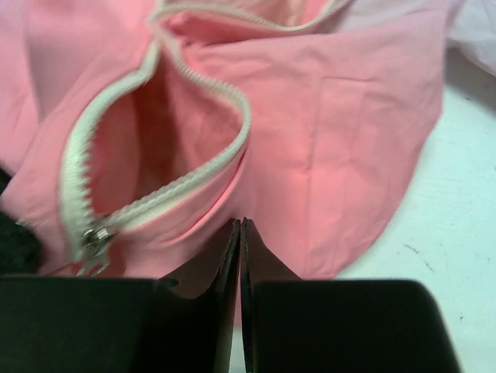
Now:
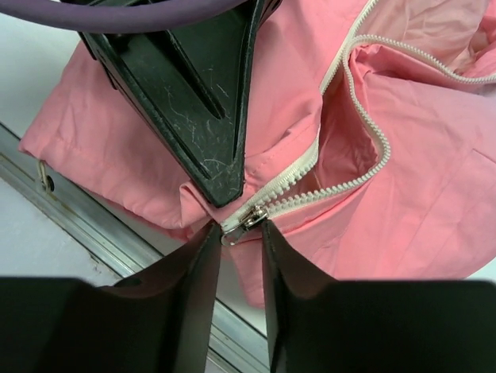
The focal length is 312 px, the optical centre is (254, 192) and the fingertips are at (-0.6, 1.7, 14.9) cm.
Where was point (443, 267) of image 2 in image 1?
[360, 210]
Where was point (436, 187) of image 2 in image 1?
[305, 135]
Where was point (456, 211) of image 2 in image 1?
[341, 149]
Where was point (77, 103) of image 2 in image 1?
out of view
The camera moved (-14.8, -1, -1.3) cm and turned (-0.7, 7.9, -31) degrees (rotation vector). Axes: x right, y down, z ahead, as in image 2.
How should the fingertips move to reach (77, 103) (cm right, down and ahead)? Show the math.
Same point in image 1: out of view, so can't triangulate
Depth ~ 23.9 cm
Right of the camera ~ -13.7 cm
Down from the camera ~ -6.9 cm
Offset = (right, down, depth) - fingertips = (-13.7, -6.9, 23.9) - (-0.6, 1.7, 14.9) = (-13.1, -8.6, 9.0) cm
Between the fingers? no
